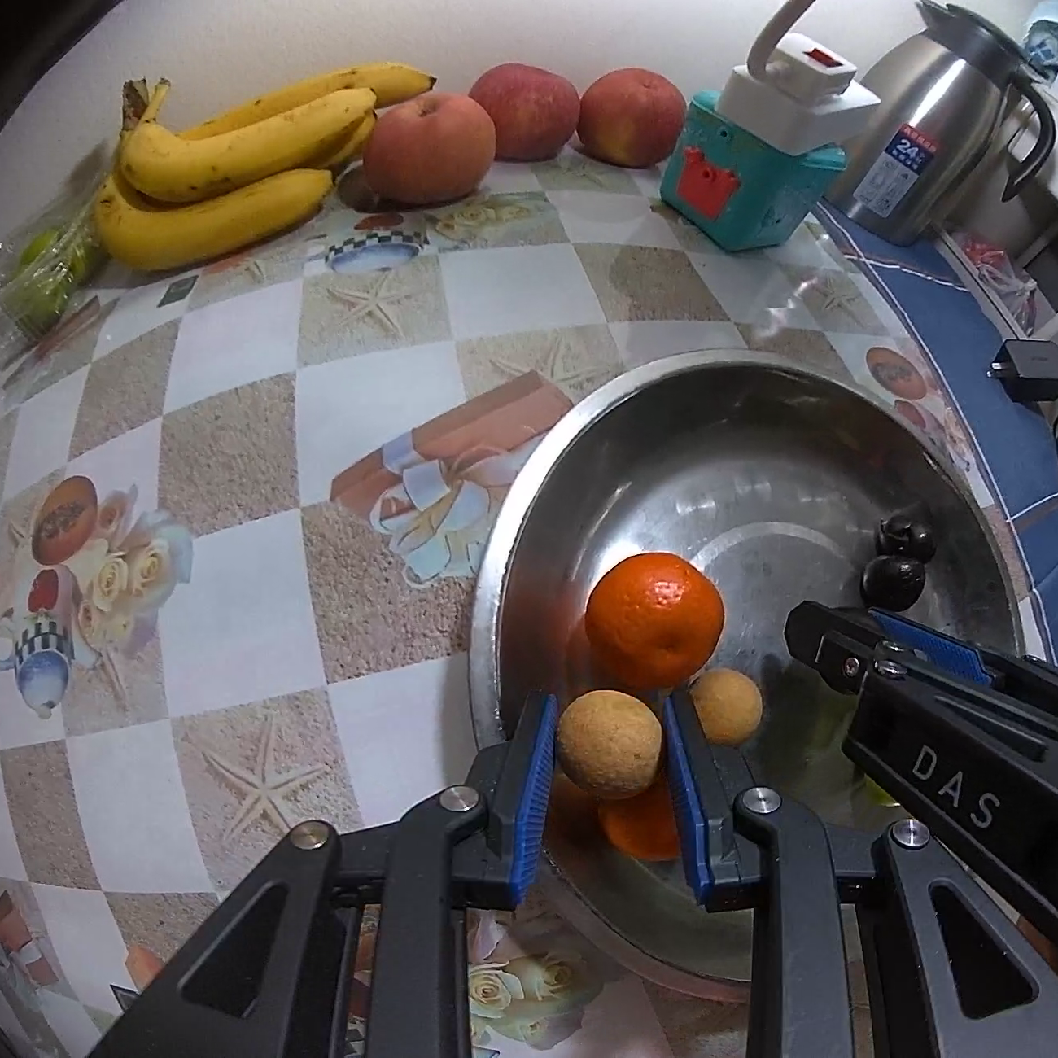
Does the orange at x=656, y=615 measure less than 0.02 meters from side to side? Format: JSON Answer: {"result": false}
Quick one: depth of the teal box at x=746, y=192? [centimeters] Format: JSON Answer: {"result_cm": 20.3}
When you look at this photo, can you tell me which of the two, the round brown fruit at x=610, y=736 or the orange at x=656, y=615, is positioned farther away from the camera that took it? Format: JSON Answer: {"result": "orange"}
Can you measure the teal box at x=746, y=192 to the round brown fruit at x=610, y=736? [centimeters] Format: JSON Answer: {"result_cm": 27.1}
